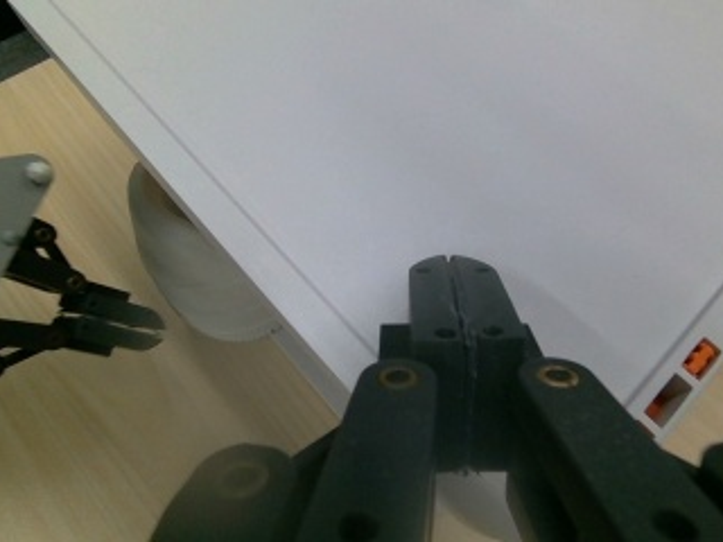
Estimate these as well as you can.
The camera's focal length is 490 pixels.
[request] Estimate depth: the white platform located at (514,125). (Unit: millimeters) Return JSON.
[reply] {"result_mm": 142}
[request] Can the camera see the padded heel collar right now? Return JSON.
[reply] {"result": false}
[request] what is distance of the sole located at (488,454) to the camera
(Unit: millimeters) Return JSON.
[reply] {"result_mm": null}
